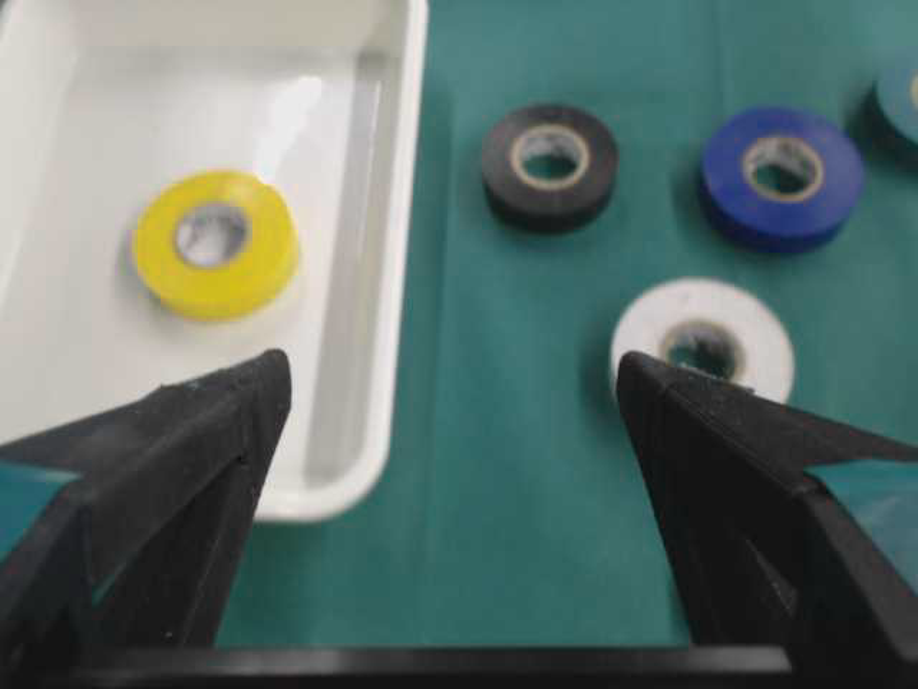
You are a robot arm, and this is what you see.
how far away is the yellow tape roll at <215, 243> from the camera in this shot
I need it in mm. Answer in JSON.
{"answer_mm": 441}
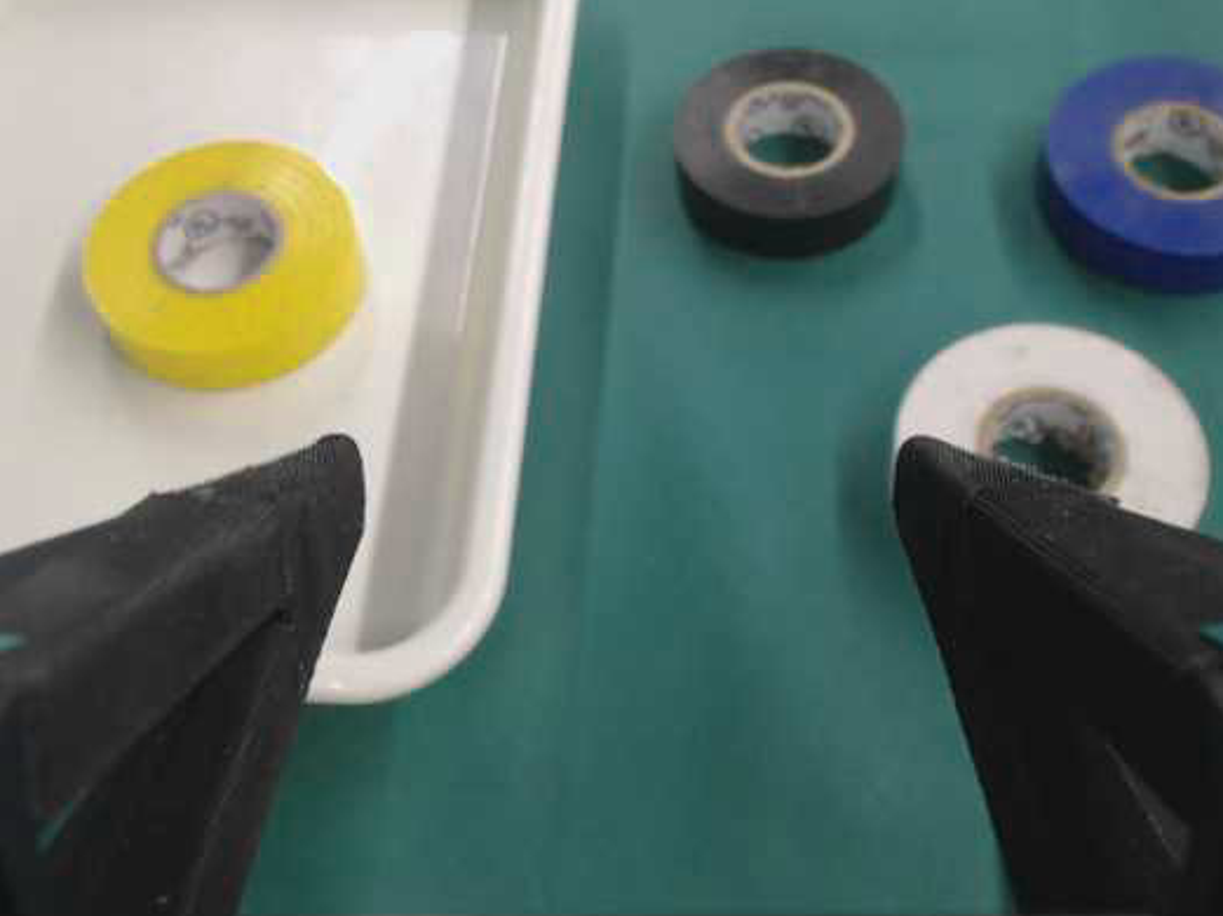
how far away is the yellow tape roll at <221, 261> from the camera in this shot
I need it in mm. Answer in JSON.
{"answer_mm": 431}
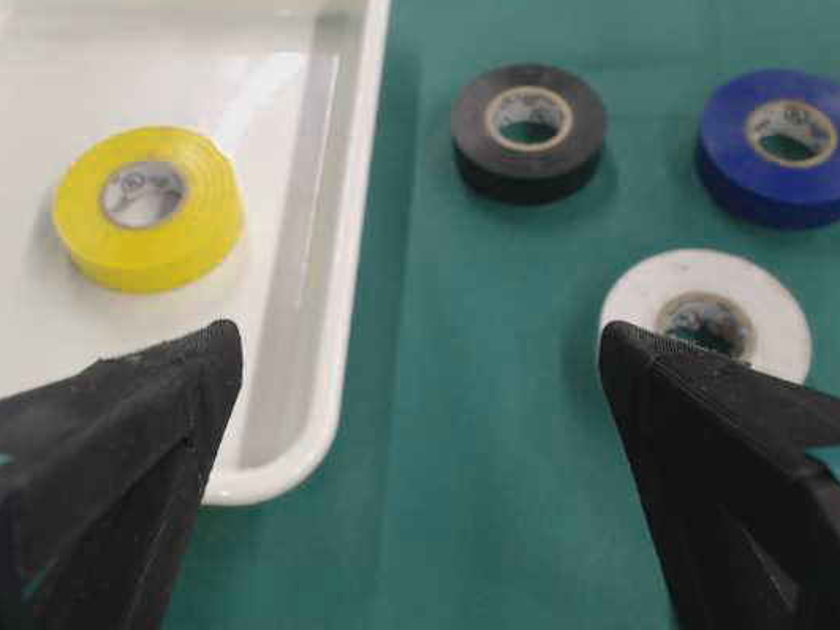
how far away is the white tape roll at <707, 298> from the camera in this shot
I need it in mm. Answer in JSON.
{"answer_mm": 384}
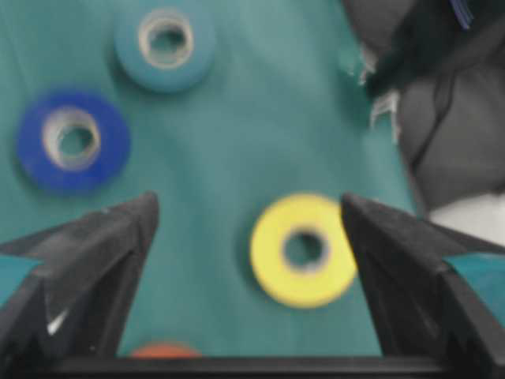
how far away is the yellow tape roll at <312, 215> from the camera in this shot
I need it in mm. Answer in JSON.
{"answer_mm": 356}
